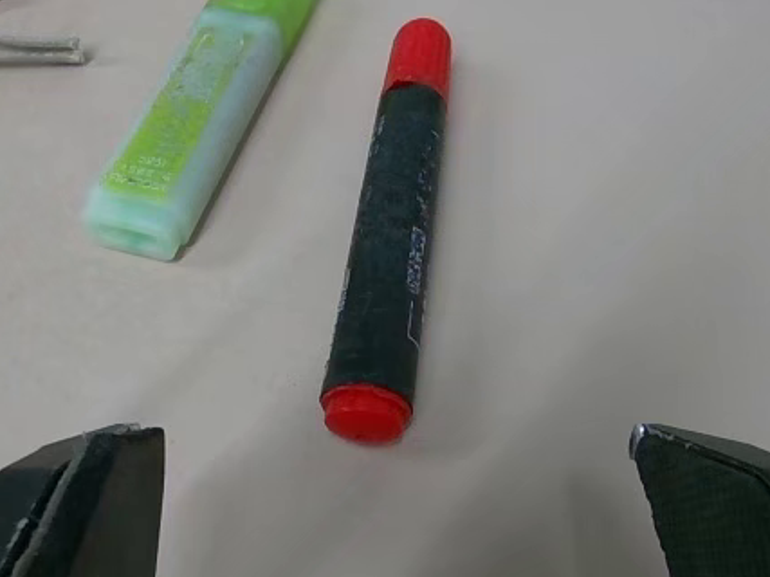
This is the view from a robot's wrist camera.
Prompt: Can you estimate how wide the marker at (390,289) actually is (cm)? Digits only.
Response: 1.5

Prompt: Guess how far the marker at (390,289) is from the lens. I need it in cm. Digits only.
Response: 13.1

